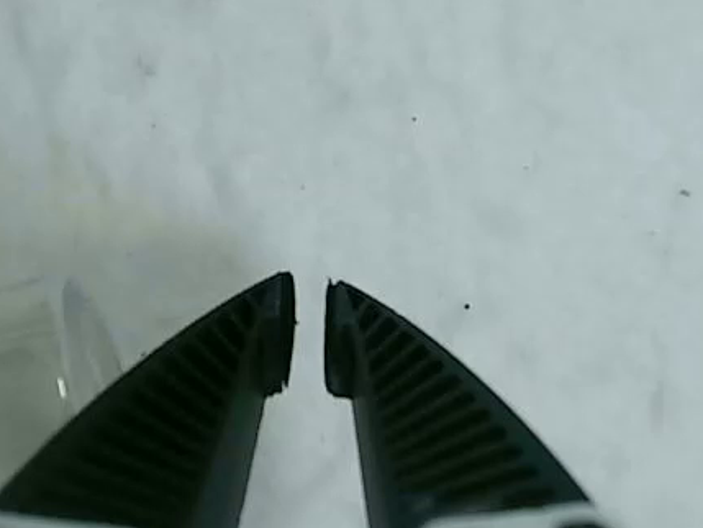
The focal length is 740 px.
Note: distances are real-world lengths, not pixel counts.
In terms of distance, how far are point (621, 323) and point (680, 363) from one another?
1.6 centimetres

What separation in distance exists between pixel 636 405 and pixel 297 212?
0.083m

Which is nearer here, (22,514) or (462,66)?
(22,514)

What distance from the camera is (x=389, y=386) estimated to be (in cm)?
10.8

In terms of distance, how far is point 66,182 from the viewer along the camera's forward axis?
5.66 inches

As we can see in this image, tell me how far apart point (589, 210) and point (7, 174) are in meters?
0.119

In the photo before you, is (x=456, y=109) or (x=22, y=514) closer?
(x=22, y=514)

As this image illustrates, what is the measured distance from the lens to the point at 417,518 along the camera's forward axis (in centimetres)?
8.5

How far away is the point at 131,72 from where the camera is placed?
0.477 ft

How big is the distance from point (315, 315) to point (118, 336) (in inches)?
1.52

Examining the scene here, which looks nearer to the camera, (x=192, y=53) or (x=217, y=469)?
(x=217, y=469)

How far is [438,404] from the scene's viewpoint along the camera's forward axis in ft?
0.341

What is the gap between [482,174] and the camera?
155mm

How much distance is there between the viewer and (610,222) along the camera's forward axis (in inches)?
6.27

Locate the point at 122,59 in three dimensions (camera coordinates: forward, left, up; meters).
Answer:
(0.145, 0.046, 0.041)

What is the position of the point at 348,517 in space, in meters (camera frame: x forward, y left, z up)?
(0.152, 0.001, -0.051)

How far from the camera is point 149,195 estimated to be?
146 mm

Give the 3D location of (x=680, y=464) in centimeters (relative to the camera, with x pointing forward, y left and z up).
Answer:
(16.2, -7.0, -4.3)

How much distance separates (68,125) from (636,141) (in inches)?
4.67

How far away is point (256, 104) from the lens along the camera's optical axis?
5.86 inches

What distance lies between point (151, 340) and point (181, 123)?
4.3 cm
